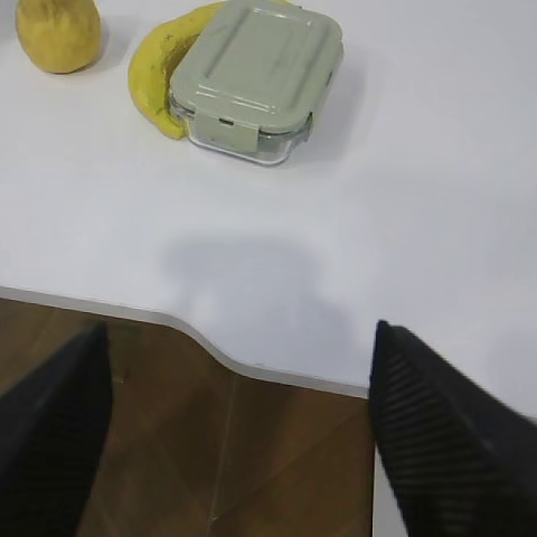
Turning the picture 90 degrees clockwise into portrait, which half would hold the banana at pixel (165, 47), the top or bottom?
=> Top
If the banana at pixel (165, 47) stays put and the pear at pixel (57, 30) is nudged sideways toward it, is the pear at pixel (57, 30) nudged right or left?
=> Right
